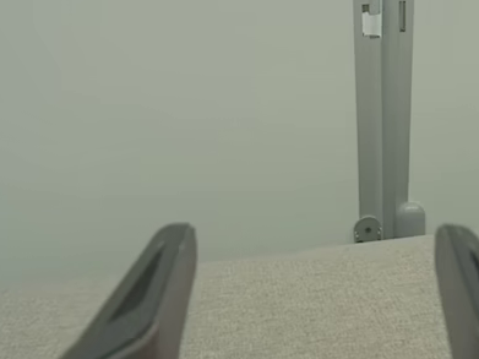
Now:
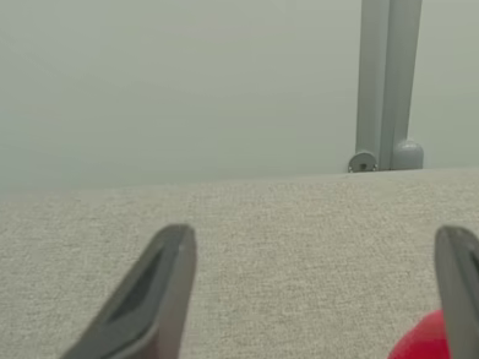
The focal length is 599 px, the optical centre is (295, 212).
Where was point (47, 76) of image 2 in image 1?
[67, 166]
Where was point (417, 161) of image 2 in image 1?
[419, 222]
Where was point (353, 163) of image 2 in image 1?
[358, 228]
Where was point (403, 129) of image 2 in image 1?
[404, 192]
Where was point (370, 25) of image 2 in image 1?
[364, 99]
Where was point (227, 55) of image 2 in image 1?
[233, 136]
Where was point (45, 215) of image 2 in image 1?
[73, 302]
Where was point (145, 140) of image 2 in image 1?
[160, 218]
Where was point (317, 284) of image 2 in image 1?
[320, 357]
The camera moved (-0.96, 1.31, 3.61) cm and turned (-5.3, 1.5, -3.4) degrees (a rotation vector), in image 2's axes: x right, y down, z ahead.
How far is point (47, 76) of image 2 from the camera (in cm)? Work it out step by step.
Same point in image 1: (67, 166)
Lens distortion: small
Without the rotation = (67, 166) rotated by (5.3, -1.5, 3.4) degrees = (51, 95)
Disparity in y = 95 - 76 = 19 px
Pixels from centre = 95 - 212 = -117 px
Depth = (focal length * move down - pixels from centre * move ahead) / disparity = (599 * 1.31 - (-117) * 3.61) / 19 = (784.69 - (-422.37)) / 19 = 1207.06 / 19 = 63.5 cm
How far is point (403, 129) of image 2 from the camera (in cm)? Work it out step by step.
Same point in image 1: (404, 192)
Lens distortion: small
Without the rotation = (404, 192) rotated by (5.3, -1.5, 3.4) degrees = (391, 143)
Disparity in y = 143 - 129 = 14 px
Pixels from centre = 143 - 212 = -69 px
Depth = (focal length * move down - pixels from centre * move ahead) / disparity = (599 * 1.31 - (-69) * 3.61) / 14 = (784.69 - (-249.09)) / 14 = 1033.78 / 14 = 73.8 cm
